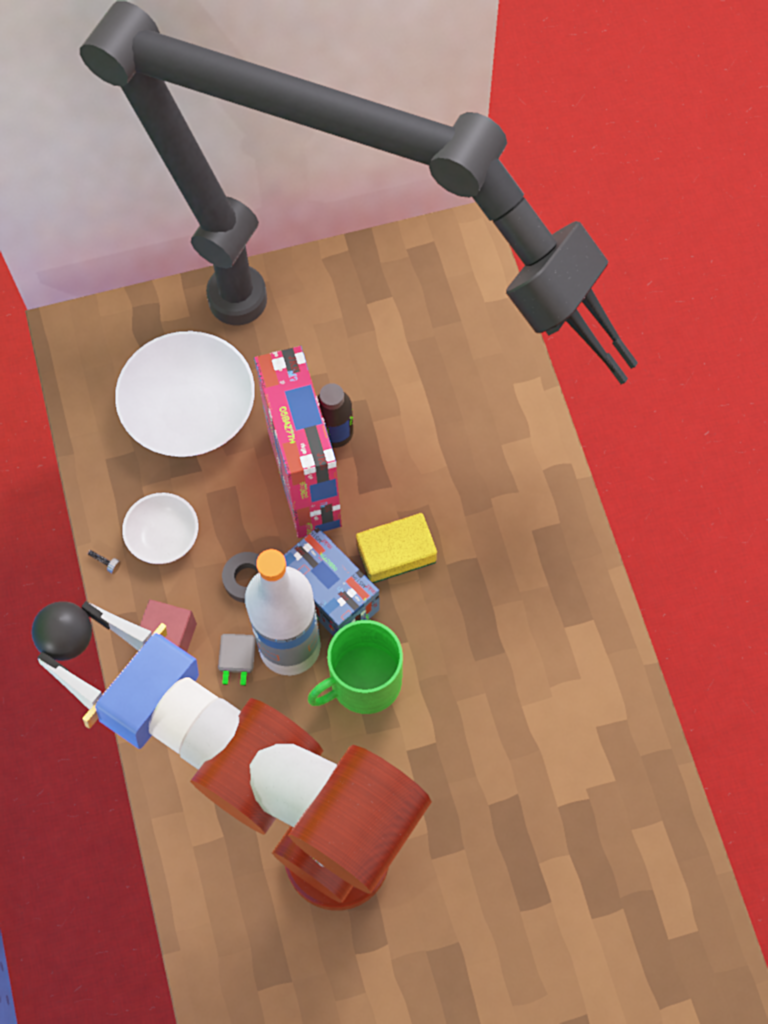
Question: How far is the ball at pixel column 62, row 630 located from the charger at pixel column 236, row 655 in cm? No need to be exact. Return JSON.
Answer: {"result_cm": 34}

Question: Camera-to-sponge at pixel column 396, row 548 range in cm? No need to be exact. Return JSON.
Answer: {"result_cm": 188}

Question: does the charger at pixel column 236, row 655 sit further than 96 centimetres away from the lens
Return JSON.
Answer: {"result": true}

